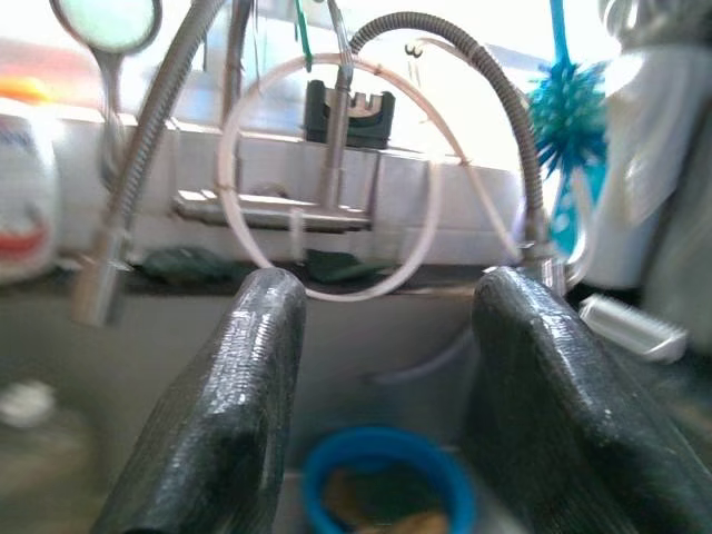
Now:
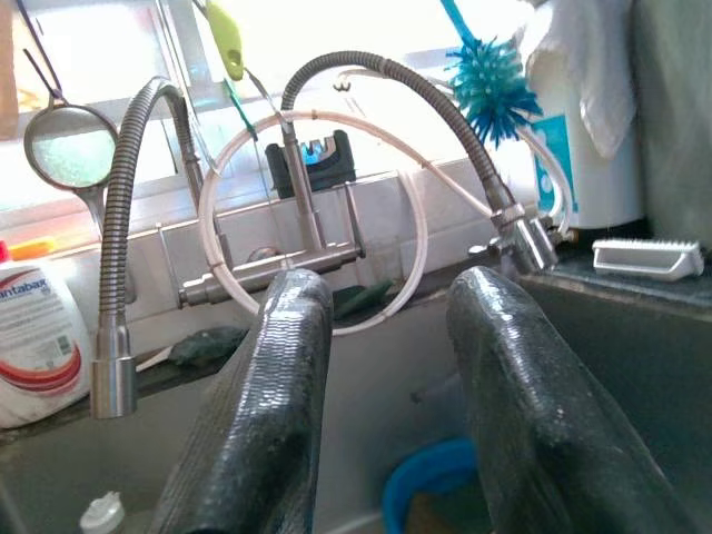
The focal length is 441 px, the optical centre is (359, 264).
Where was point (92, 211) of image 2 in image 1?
[105, 80]
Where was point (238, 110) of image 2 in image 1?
[301, 31]
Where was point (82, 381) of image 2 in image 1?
[43, 260]
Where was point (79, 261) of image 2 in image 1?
[73, 129]
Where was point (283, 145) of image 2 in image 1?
[332, 87]
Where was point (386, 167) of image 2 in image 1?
[419, 147]
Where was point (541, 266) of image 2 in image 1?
hidden
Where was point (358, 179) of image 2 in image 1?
[388, 149]
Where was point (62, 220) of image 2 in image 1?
[60, 73]
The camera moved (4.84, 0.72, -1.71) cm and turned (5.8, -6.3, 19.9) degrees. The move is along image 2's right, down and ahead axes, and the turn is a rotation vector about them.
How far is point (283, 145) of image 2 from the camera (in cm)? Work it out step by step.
Same point in image 1: (332, 87)
Lens distortion: small
With the camera's turn undone = (332, 87) rotated by (-5.8, 6.3, -19.9) degrees = (331, 148)
Disparity in x = 331 − 283 = 48 px
Pixels from centre = 331 − 359 = -28 px
Depth = (focal length × move right − pixels from centre × move ahead) / disparity = (441 × 4.84 − (-28) × (-1.71)) / 48 = (2134.44 − 47.88) / 48 = 2086.56 / 48 = 43.5 cm
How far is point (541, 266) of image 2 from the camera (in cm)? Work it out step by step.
Same point in image 1: hidden, so can't triangulate
Depth by eye ≈ 31.7 cm
